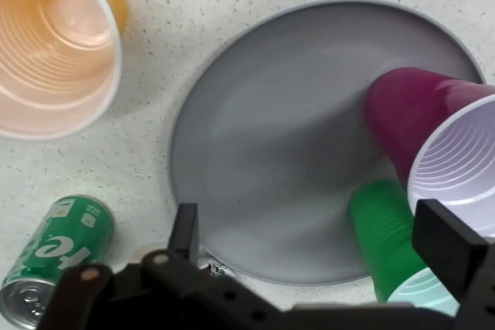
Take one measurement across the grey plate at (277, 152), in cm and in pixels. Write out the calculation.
Real size: about 25.7 cm
Edge pixels: (228, 266), (385, 4)
Size in the image = sqrt((385 - 228)^2 + (266 - 4)^2) = 305 px
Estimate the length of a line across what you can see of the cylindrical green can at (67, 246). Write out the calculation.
Real size: about 11.1 cm
Edge pixels: (15, 325), (98, 201)
Size in the image = sqrt((98 - 15)^2 + (325 - 201)^2) = 149 px
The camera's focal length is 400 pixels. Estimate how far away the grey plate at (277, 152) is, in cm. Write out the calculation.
Depth = focal length * real size / size in the image = 400 * 25.7 / 305 = 33.7 cm
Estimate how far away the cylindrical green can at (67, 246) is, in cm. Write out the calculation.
Depth = focal length * real size / size in the image = 400 * 11.1 / 149 = 29.8 cm
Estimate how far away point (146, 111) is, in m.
0.318
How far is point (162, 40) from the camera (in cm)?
29.0
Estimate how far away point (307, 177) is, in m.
0.351
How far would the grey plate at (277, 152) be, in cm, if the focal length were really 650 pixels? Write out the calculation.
Depth = focal length * real size / size in the image = 650 * 25.7 / 305 = 54.8 cm
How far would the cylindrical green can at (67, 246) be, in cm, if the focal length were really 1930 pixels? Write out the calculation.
Depth = focal length * real size / size in the image = 1930 * 11.1 / 149 = 143.8 cm
